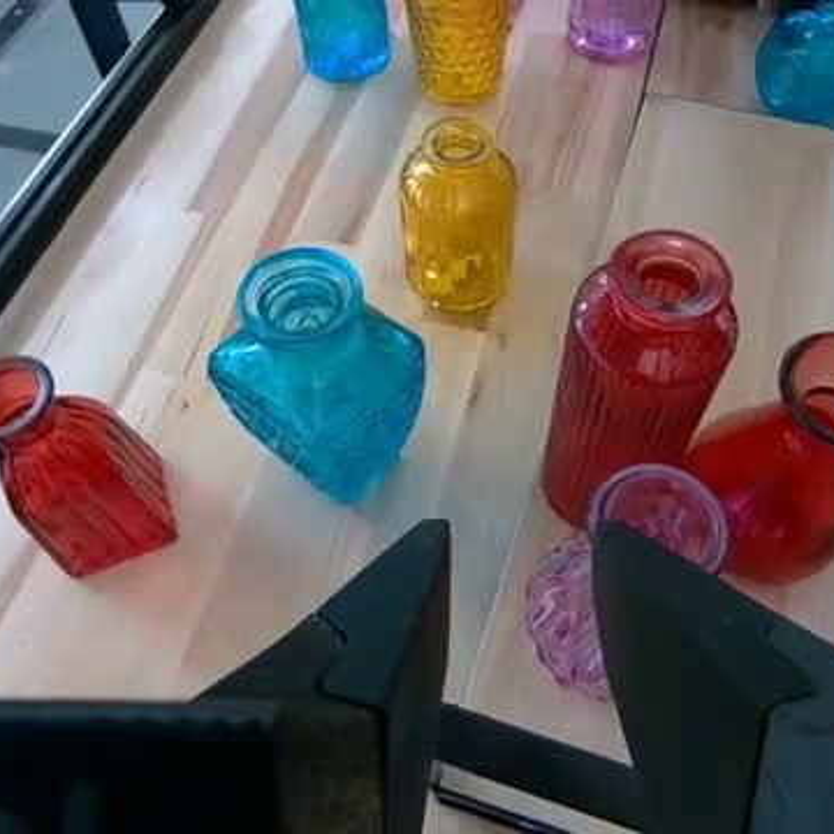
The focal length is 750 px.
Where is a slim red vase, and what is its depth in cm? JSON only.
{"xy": [84, 487], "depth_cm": 30.5}
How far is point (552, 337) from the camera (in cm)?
42.0
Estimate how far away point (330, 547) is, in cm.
35.7
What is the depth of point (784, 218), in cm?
40.3
